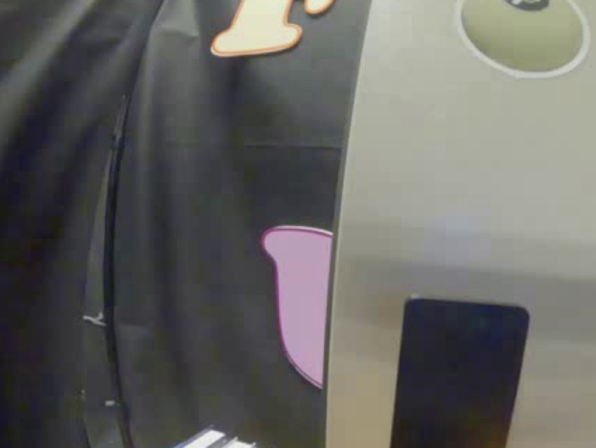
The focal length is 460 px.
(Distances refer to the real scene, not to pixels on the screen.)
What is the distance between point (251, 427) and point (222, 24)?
77.7 centimetres

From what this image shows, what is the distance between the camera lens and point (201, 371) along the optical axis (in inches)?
27.98

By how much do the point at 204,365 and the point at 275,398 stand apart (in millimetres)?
136

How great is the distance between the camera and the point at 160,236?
75.3cm

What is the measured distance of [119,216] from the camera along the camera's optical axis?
0.787m

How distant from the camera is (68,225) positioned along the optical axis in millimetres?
739

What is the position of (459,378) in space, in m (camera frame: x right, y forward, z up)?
(0.037, 0.098, -0.042)

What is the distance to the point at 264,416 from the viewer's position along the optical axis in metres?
0.662

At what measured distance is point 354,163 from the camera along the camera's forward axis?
130 millimetres

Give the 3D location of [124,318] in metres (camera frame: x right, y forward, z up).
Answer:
(-0.322, 0.774, -0.174)

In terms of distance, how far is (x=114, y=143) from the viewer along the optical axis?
0.788 m

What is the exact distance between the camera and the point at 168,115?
2.508 feet

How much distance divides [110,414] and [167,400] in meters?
0.157

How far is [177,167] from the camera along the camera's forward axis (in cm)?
74.7

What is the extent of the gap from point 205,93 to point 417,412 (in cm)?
73.5

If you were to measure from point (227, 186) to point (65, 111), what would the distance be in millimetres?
345

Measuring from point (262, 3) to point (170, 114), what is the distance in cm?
26.5

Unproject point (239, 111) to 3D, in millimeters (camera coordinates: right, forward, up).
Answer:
(-101, 711, 203)
